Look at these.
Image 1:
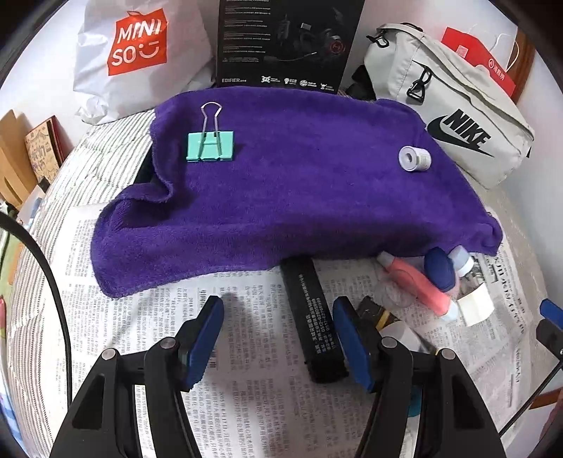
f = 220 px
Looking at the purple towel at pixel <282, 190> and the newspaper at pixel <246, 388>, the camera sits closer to the newspaper.
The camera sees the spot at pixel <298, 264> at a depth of 129 millimetres.
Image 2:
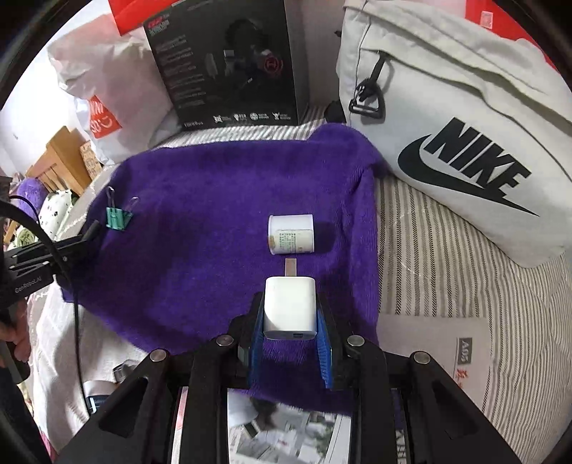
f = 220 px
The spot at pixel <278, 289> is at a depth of 108 millimetres.
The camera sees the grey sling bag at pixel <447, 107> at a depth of 115 millimetres.
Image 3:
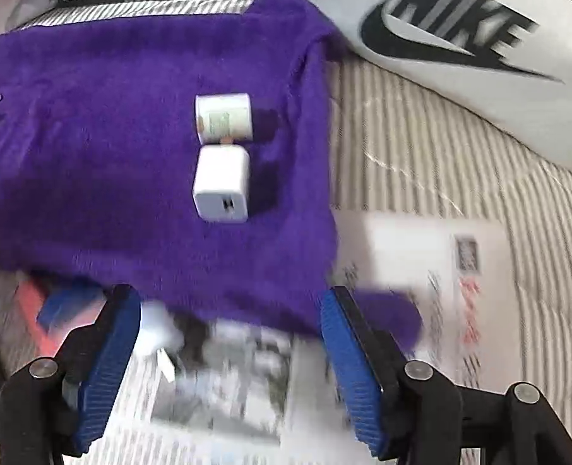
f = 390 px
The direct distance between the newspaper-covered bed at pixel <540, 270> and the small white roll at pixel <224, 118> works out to 210 millimetres.
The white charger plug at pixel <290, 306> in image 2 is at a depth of 103 millimetres.
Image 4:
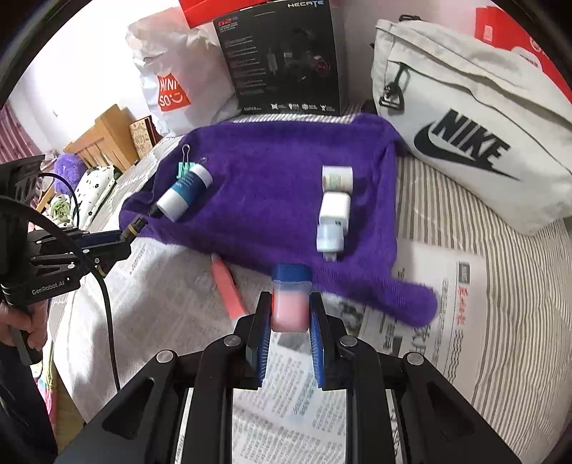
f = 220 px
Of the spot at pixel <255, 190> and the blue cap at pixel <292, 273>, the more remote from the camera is the spot at pixel <255, 190>.
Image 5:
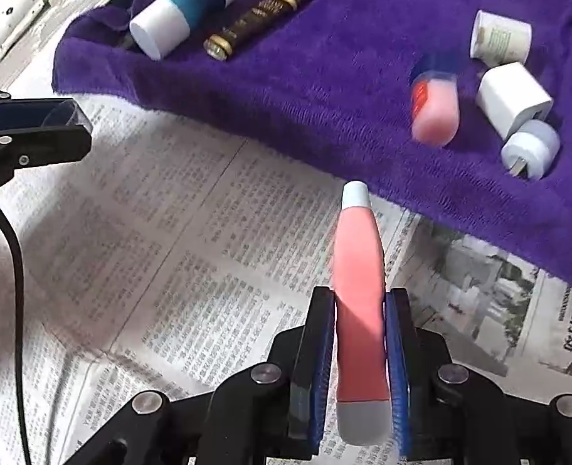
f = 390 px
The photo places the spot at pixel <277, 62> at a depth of 213 millimetres.
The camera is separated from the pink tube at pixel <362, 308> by 116 millimetres.
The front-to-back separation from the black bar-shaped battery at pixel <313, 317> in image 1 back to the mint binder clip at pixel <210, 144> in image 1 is 58 millimetres.
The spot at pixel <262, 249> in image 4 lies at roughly 171 millimetres from the camera.
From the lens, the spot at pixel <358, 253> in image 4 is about 184 millimetres away.
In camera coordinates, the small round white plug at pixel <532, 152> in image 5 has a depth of 138 millimetres.
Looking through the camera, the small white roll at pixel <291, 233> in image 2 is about 150 millimetres away.
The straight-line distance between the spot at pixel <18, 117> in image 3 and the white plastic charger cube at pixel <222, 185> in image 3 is 201 millimetres.
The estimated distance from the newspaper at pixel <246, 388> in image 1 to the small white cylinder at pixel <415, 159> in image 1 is 260 millimetres.
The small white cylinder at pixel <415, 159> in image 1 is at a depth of 191 millimetres.
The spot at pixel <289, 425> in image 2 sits 109 millimetres from the camera.
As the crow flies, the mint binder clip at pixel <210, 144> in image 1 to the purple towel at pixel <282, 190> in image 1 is 77 millimetres.
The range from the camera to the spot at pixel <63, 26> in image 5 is 307 millimetres.
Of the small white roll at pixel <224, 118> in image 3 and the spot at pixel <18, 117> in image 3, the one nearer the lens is the small white roll at pixel <224, 118> in image 3.
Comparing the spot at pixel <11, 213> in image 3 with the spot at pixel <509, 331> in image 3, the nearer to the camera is the spot at pixel <509, 331> in image 3.
